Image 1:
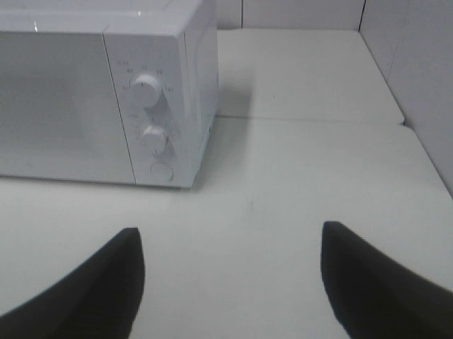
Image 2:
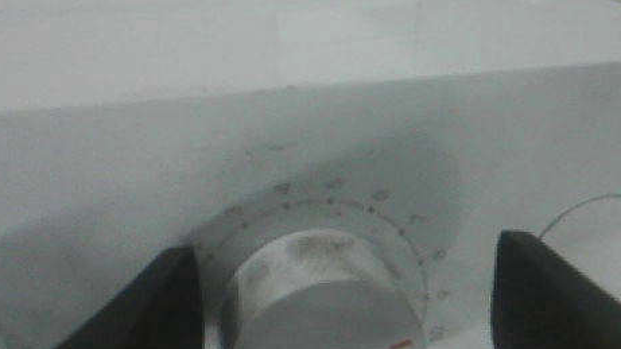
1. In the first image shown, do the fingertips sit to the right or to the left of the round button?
right
